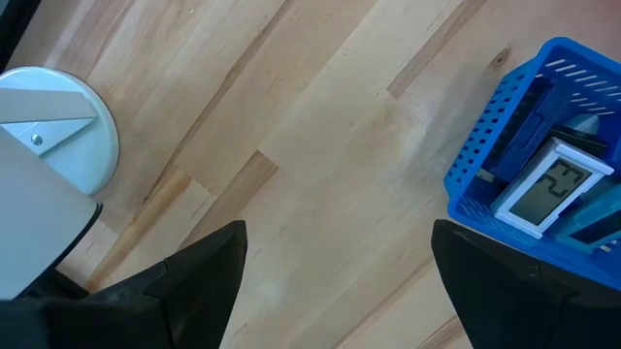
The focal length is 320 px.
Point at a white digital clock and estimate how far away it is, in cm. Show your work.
Position in the image: (561, 173)
Endpoints: (515, 226), (584, 152)
Size in pixels = √((584 - 515)² + (226 - 152)²) = 101 px
Actual size ≈ 6.1 cm
Depth = focal length × actual size / size in pixels = 320 × 6.1 / 101 = 19.3 cm
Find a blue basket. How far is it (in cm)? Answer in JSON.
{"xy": [566, 62], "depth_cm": 17.7}
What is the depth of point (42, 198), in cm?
16.3
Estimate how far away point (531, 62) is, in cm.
17.4
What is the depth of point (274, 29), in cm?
22.3
